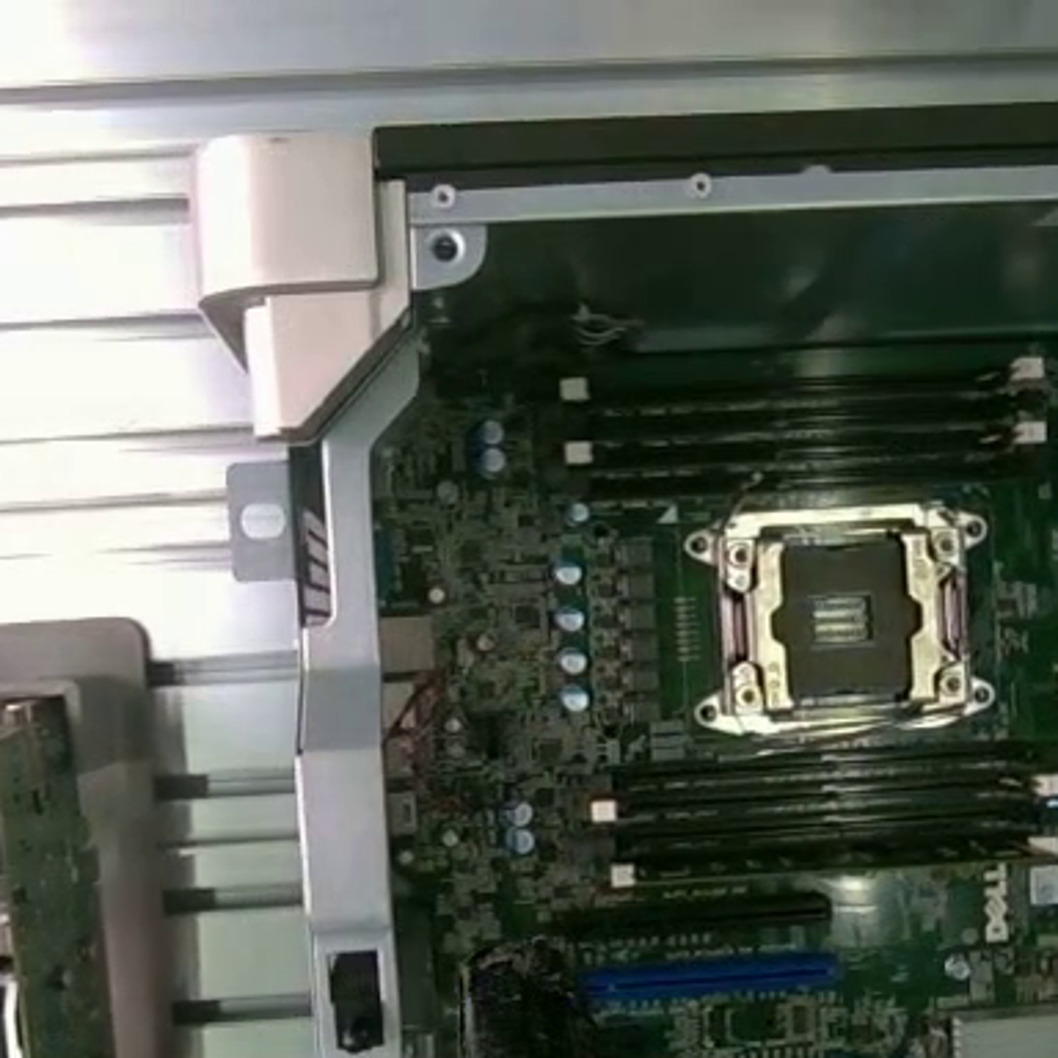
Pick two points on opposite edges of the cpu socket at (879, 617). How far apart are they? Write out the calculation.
Actual size ~ 8.3 cm
Edge pixels: (721, 625), (966, 613)
Apparent size = sqrt((966 - 721)**2 + (625 - 613)**2) = 245 px
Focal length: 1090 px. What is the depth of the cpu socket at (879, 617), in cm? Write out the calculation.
Distance = focal length * actual size / apparent size = 1090 * 8.3 / 245 = 36.9 cm
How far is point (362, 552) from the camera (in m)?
0.223
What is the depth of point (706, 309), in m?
0.311
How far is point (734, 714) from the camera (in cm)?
36.0
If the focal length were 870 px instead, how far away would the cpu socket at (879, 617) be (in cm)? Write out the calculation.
Distance = focal length * actual size / apparent size = 870 * 8.3 / 245 = 29.5 cm
